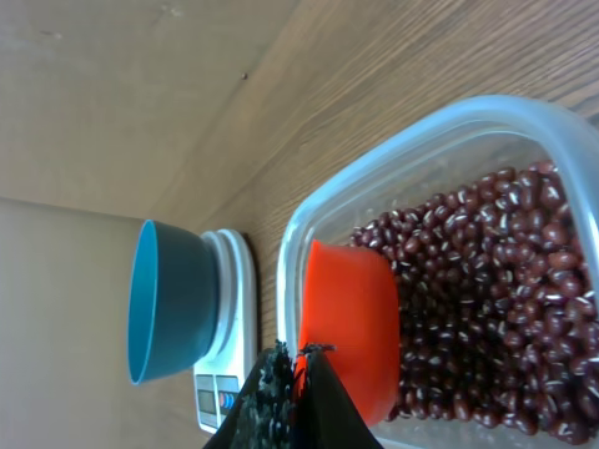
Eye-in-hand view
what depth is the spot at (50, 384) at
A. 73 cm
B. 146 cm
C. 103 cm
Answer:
C
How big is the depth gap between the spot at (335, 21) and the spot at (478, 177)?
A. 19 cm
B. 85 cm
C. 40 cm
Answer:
A
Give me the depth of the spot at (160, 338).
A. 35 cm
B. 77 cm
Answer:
A
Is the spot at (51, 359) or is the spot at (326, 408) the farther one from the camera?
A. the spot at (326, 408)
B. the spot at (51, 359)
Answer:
B
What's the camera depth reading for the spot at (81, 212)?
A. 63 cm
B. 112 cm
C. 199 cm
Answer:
B
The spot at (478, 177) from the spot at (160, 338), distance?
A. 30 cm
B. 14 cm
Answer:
A
